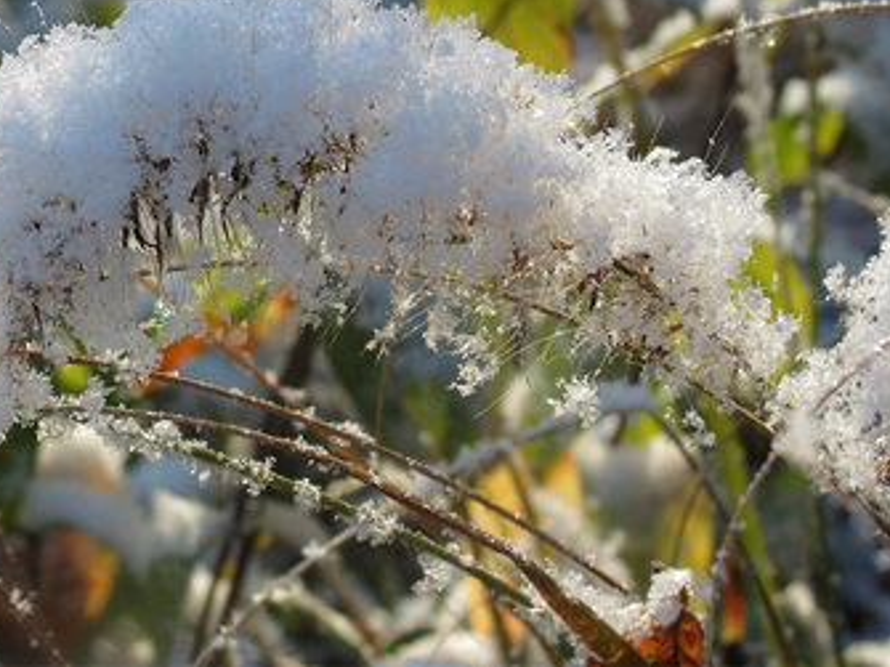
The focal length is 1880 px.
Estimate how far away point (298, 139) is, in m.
0.224
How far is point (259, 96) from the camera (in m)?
0.226
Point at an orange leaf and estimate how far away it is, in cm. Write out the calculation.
Pixel: (583, 620)
Edges: (516, 564), (686, 665)
Apparent span = √((686 - 516)² + (665 - 564)²) = 198 px
Real span ≈ 2.6 cm
Distance from the camera = focal length · real span / apparent span = 1880 · 2.6 / 198 = 24.7 cm
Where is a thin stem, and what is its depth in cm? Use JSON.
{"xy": [816, 11], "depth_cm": 26.7}
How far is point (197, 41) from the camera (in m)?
0.229
